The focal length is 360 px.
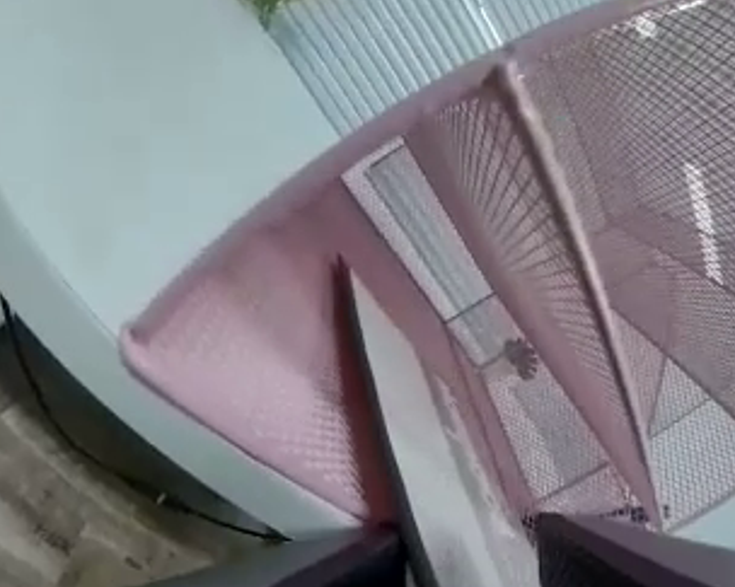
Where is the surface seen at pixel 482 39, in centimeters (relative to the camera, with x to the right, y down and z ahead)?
(16.7, -42.9, 53.1)

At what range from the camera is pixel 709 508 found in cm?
12.1

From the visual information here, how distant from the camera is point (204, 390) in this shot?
0.079 metres

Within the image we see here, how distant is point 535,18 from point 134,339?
0.720 metres

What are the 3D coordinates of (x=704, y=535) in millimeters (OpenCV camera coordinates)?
(1584, 1188, 1051)

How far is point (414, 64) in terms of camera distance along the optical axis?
55.9cm

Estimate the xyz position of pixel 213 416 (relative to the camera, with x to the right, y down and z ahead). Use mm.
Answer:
(-34, 26, 77)

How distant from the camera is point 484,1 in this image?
507 mm

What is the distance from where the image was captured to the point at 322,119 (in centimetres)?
56.6

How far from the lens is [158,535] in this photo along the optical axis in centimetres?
68.9

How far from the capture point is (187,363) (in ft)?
0.259

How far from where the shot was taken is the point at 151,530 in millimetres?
684

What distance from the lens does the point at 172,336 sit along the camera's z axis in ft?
0.261
